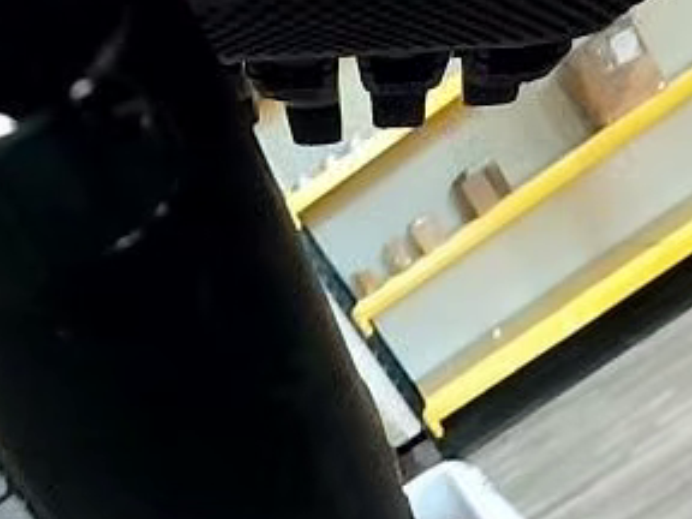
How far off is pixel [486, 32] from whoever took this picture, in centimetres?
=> Roughly 7.4 cm.
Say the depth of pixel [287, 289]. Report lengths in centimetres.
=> Roughly 6.2 cm.
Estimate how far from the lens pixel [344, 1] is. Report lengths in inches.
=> Roughly 2.5 in.
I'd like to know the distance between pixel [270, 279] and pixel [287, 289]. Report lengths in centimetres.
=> Roughly 0.2 cm.
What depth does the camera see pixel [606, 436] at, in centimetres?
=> Roughly 174.1 cm.
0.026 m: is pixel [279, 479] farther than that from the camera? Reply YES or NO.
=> YES.
